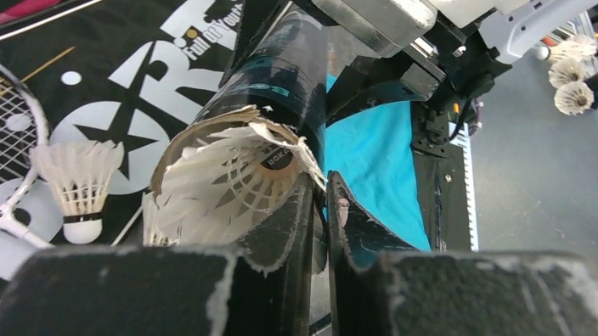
Would the SPORT bag at pixel column 128, row 64 get closer to the centre if the camera's view shifted right?
[a] no [b] yes
-> a
If the SPORT bag at pixel column 128, row 64 slid sideways at a constant speed, which way, right or left, would get it out of the photo later?
[a] left [b] right
-> b
